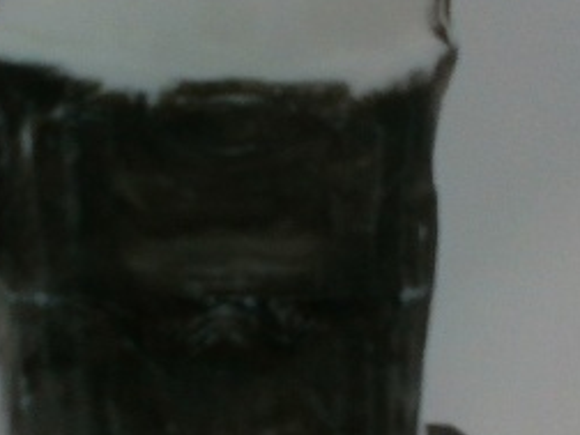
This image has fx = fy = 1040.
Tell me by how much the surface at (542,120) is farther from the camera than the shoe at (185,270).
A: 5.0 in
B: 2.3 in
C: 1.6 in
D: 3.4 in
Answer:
B
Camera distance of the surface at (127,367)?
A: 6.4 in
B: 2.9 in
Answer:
B
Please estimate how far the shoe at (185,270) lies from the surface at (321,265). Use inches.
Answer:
0.4 in.
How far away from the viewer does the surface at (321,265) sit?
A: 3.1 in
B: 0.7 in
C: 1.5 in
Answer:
A
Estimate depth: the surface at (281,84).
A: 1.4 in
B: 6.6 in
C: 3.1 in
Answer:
C
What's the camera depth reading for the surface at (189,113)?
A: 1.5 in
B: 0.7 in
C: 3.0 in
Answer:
C
